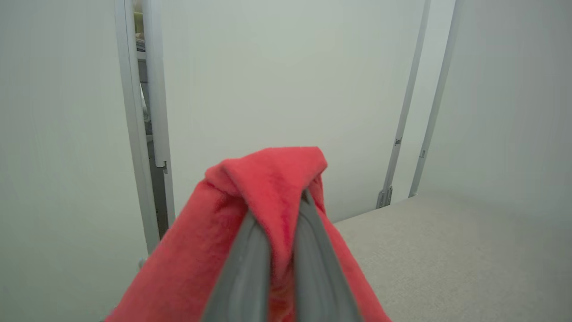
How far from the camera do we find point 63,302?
0.500 metres

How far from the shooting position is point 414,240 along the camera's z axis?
0.506 metres

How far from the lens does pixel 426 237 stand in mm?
519

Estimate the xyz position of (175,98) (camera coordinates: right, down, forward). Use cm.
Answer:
(-25.6, -14.3, 51.2)

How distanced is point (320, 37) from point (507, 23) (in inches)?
26.19

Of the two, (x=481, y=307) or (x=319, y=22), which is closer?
(x=481, y=307)

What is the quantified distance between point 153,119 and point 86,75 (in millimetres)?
141

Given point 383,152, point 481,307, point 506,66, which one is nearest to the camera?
point 481,307

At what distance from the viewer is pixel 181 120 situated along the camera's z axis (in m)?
0.535

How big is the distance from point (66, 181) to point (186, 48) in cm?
38.1

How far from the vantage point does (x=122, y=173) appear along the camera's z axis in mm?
496

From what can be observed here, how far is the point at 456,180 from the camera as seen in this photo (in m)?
0.937

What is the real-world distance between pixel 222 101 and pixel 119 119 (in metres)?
0.234

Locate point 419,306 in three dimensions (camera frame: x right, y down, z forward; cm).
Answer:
(22.0, 24.0, 34.3)

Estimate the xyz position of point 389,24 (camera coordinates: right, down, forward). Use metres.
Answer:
(0.408, -0.520, 0.831)

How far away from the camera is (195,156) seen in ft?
1.919

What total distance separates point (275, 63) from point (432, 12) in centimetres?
80.4

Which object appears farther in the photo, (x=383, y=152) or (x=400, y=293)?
(x=383, y=152)

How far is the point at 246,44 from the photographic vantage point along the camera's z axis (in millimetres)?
560

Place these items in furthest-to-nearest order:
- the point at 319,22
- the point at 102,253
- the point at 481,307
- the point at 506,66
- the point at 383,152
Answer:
the point at 383,152 → the point at 506,66 → the point at 319,22 → the point at 102,253 → the point at 481,307

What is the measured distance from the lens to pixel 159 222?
587 mm

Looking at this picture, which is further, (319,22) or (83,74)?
(319,22)

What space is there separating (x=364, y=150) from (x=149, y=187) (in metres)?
0.858
